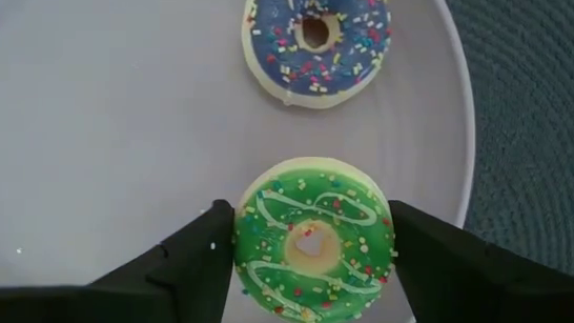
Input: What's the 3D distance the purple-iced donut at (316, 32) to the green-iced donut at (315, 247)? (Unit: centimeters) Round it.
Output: About 7 centimeters
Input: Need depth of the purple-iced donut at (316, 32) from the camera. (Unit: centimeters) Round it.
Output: About 11 centimeters
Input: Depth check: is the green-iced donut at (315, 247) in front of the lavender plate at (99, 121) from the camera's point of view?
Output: Yes
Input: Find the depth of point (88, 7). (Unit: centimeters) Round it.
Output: About 10 centimeters
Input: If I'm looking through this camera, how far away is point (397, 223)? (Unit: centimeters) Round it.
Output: About 9 centimeters
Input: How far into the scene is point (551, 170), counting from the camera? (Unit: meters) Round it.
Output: About 0.15 meters
